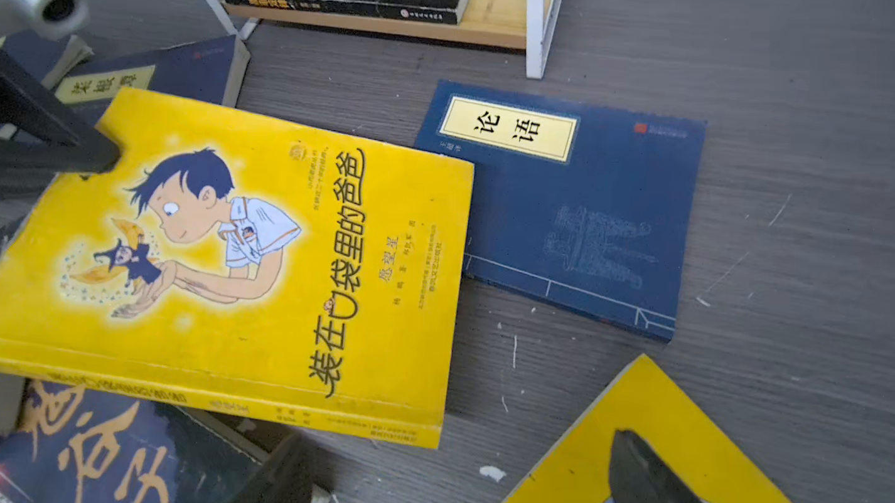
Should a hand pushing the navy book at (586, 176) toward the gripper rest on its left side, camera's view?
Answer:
no
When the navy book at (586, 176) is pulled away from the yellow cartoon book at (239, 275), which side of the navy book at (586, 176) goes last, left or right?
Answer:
left
